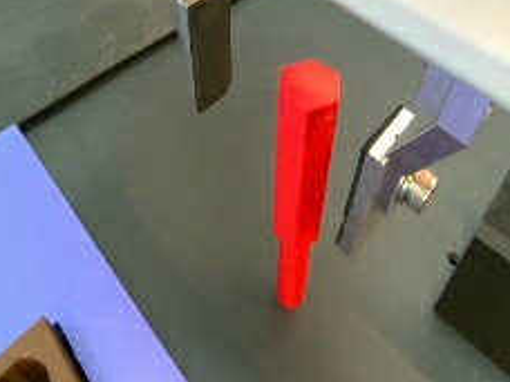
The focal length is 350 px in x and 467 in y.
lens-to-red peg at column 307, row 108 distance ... 4.3 inches
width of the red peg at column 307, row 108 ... 0.7 inches
